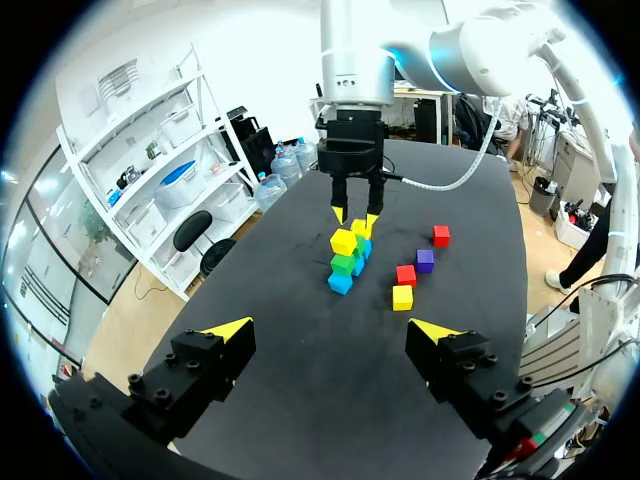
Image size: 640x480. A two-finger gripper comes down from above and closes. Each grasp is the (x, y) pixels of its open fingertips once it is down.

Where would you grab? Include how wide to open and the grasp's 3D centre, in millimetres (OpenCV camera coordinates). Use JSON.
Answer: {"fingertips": [[427, 239], [451, 240]], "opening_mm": 52, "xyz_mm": [221, -10, 383]}

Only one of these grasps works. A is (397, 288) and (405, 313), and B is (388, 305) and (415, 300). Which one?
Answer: B

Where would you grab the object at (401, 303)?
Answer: [[386, 301], [417, 299]]

